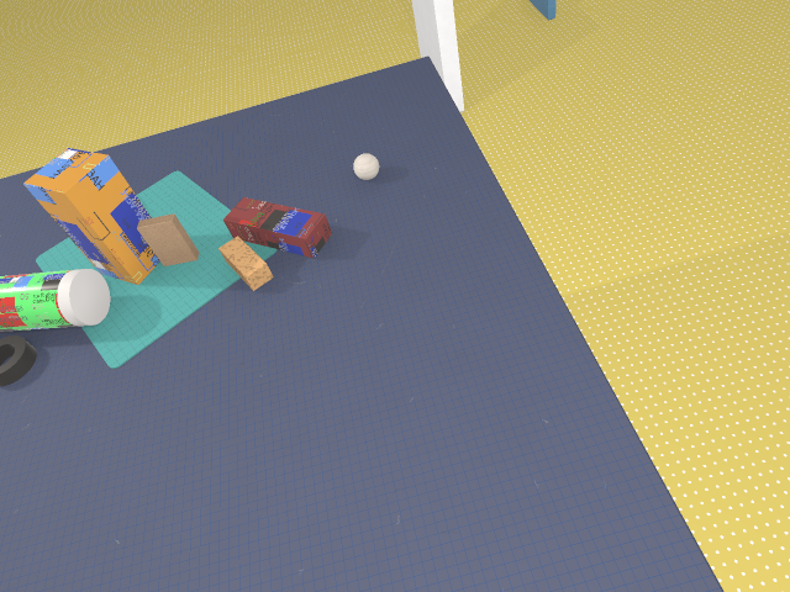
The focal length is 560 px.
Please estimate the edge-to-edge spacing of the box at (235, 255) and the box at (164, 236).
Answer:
4.1 centimetres
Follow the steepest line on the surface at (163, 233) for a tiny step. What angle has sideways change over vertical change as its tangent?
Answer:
0 deg
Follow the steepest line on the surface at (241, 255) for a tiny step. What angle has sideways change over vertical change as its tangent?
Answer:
90 deg
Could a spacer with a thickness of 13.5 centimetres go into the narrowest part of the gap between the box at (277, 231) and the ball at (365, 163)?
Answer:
No
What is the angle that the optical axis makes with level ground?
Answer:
48 deg
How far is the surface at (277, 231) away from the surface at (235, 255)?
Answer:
5.5 centimetres
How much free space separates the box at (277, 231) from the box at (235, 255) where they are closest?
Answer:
1.2 centimetres
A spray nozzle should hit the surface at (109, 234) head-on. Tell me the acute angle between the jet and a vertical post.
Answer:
90 deg
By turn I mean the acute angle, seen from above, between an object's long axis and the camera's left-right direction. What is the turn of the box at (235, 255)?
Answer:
51 deg
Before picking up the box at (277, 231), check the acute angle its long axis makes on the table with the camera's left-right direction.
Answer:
27 deg
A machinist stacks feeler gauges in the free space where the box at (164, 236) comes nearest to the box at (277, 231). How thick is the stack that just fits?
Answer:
4.5 centimetres
